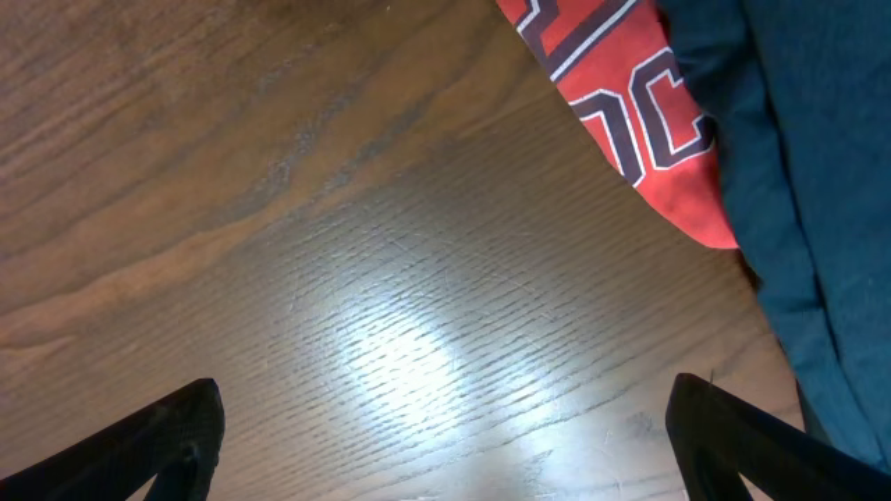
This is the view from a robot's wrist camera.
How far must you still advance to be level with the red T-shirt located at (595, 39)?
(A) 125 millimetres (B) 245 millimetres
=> A
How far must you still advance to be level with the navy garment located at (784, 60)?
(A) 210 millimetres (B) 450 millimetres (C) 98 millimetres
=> C
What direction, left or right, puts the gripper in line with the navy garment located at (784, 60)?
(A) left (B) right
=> B
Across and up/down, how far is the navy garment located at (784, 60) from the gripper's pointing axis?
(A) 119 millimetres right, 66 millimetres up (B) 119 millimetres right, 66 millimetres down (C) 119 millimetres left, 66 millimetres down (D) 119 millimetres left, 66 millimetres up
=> A
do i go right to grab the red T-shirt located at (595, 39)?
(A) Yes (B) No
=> A
